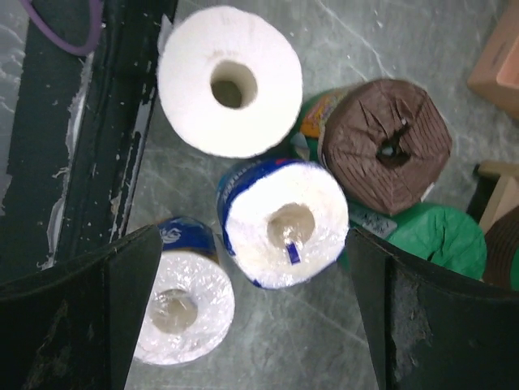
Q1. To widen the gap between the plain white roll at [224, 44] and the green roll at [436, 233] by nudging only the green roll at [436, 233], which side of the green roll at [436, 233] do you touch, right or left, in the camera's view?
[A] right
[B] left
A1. B

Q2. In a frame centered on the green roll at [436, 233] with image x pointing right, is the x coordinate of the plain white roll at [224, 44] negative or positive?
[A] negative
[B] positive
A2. A

